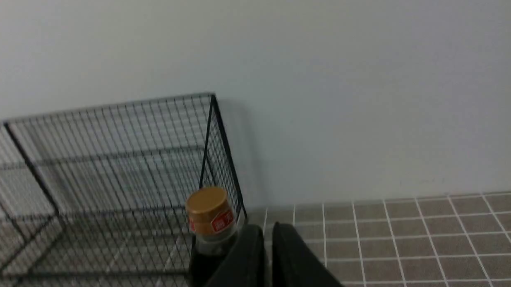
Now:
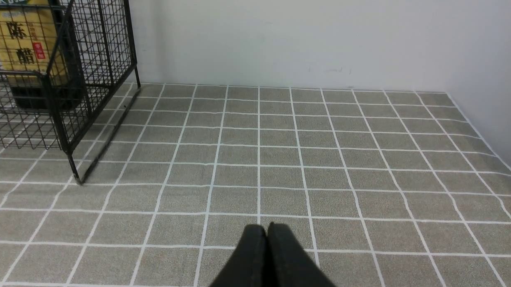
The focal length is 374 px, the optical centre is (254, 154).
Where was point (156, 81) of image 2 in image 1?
[258, 207]
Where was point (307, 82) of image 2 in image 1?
[400, 193]
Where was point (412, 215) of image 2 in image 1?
out of view
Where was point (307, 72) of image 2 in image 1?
[399, 185]
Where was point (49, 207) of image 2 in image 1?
out of view
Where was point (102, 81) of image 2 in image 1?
hidden
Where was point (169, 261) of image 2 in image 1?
out of view
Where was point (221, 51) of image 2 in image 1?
[313, 178]
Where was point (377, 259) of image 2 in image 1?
out of view
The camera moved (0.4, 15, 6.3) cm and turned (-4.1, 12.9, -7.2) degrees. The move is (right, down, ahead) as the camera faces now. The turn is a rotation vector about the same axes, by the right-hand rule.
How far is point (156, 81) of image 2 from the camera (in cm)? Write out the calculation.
In image 1: (258, 207)
Lens distortion: small
Corrected for the turn = (258, 207) rotated by (4.1, -12.9, 7.2) degrees = (168, 176)
Disparity in y = 176 − 81 = 95 px
Pixels from centre = 176 − 154 = 22 px
Depth = (focal length × move down − pixels from centre × move ahead) / disparity = (374 × 15 − 22 × 6.3) / 95 = (5610 − 138.6) / 95 = 5471.4 / 95 = 57.6 cm
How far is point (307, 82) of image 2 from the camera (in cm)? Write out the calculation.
In image 1: (400, 193)
Lens distortion: small
Corrected for the turn = (400, 193) rotated by (4.1, -12.9, 7.2) degrees = (305, 176)
Disparity in y = 176 − 82 = 94 px
Pixels from centre = 176 − 154 = 22 px
Depth = (focal length × move down − pixels from centre × move ahead) / disparity = (374 × 15 − 22 × 6.3) / 94 = (5610 − 138.6) / 94 = 5471.4 / 94 = 58.2 cm
